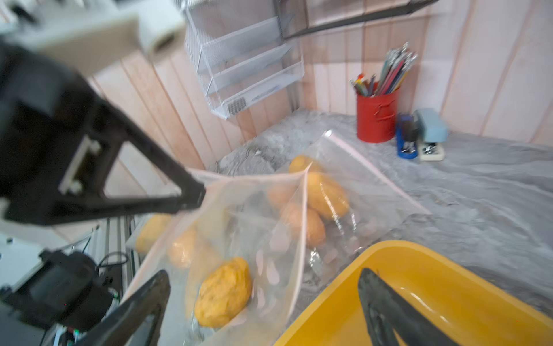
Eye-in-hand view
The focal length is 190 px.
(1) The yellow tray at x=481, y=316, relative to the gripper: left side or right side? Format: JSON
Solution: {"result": "right"}
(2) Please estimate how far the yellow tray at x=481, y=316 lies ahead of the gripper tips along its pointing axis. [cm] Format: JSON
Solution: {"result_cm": 5.5}
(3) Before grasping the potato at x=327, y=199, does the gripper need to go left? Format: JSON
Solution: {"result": false}
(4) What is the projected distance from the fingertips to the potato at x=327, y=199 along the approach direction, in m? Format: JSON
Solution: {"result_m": 0.213}
